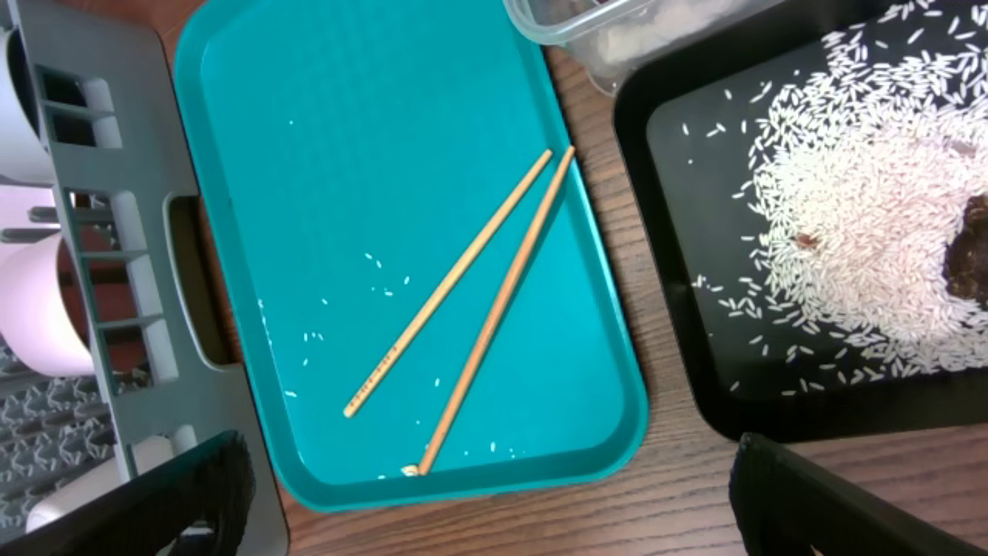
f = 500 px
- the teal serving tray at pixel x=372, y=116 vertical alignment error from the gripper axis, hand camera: 2.7 cm up
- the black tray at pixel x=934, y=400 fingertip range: 23.9 cm
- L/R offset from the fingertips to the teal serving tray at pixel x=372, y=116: 8.4 cm left
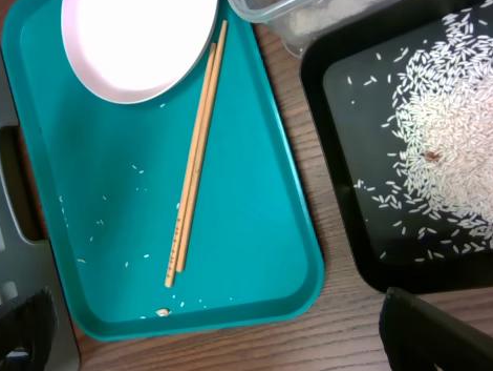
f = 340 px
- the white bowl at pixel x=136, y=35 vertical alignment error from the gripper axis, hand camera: 6.2 cm up
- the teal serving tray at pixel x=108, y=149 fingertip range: 31.1 cm
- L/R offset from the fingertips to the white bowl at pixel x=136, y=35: 8.4 cm left
